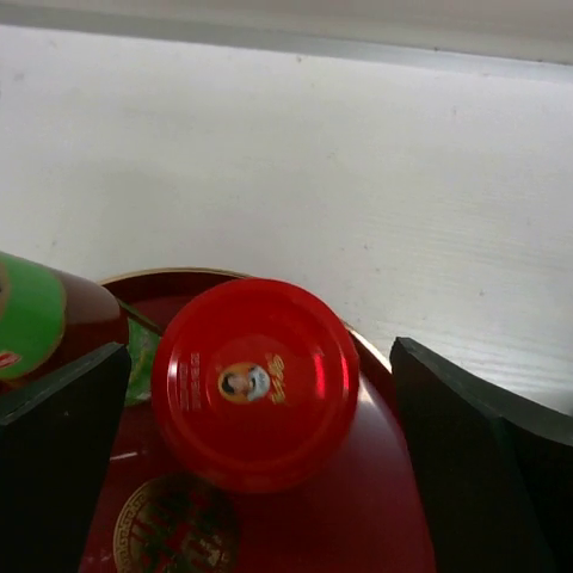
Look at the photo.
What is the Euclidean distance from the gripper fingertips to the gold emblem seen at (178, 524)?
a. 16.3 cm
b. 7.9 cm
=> a
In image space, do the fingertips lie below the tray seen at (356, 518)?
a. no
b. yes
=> a
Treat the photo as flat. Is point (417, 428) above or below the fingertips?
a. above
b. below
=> b
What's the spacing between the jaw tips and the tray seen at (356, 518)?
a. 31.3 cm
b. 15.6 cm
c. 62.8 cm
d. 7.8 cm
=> b
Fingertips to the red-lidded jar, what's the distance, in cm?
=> 0.5 cm
